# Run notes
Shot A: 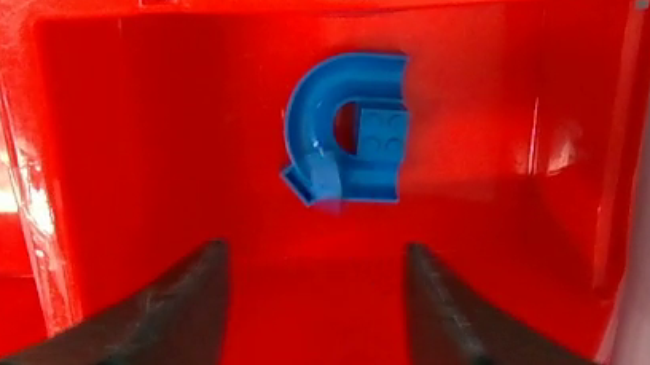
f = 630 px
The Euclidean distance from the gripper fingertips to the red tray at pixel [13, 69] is 76 millimetres.
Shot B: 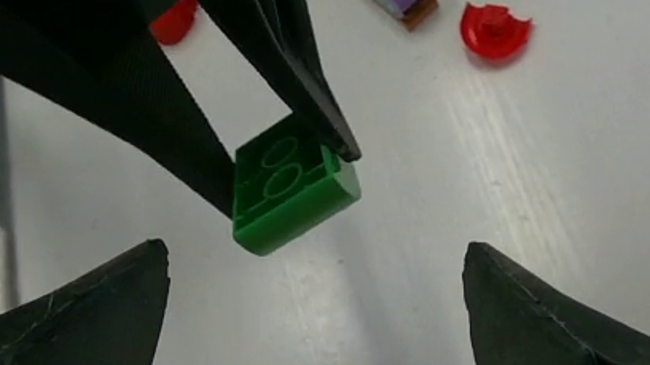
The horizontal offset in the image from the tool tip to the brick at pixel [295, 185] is 6 millimetres to the left.
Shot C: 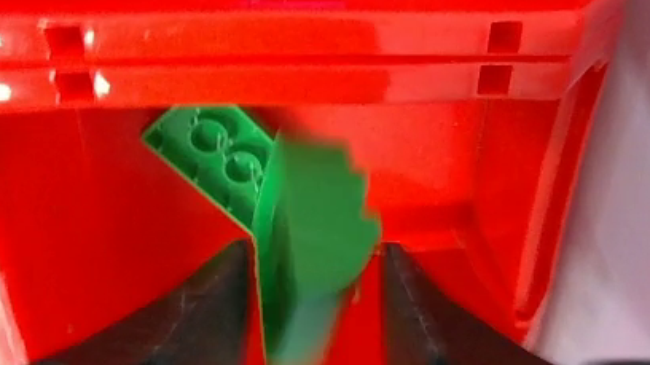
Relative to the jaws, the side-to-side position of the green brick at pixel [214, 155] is 36 millimetres to the left.
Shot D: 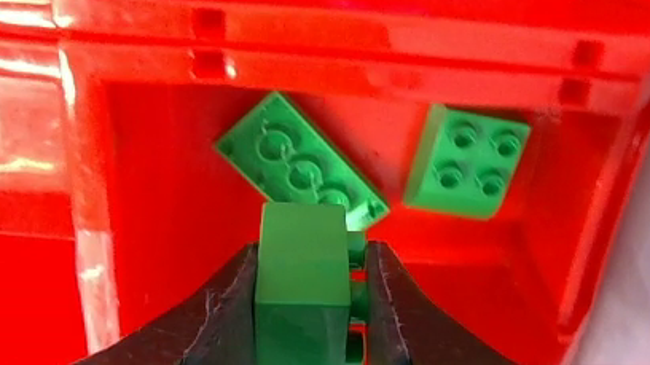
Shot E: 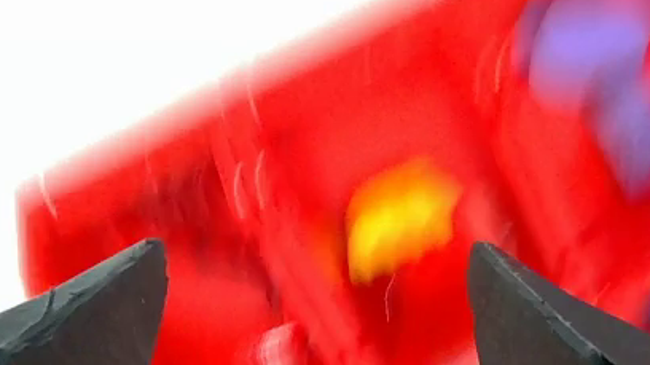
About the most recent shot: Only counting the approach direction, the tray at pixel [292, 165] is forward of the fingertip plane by 137 millimetres.
